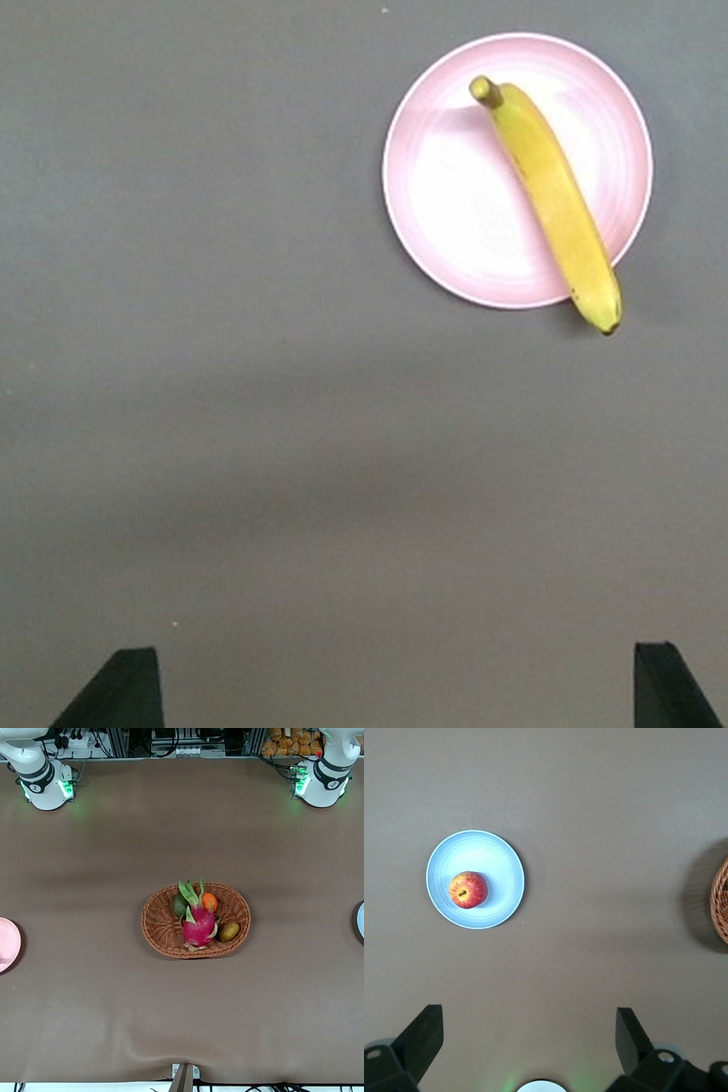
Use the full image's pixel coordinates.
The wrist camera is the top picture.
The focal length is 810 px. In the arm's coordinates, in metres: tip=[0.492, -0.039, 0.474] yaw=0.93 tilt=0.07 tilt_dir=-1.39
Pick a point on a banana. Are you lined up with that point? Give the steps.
Banana: at (550, 208)
Going straight down, the gripper lands at: (462, 339)
Gap right in the picture ≈ 0.065 m
Gap up in the picture ≈ 0.098 m
Picture right, in the arm's axes = (cos(yaw), sin(yaw)) = (cos(0.93), sin(0.93)) = (0.598, 0.802)
Picture up, in the arm's axes = (-sin(yaw), cos(yaw)) = (-0.802, 0.598)
Move = gap right * picture right + gap up * picture up = 0.065 * (0.598, 0.802) + 0.098 * (-0.802, 0.598) = (-0.040, 0.111) m
New position = tip + move = (0.492, -0.039) + (-0.040, 0.111) = (0.452, 0.072) m
Distance to move = sqrt((-0.040)^2 + 0.111^2) = 0.118 m
Lined up (within 0.02 m)? 0.118 >= 0.02, so no
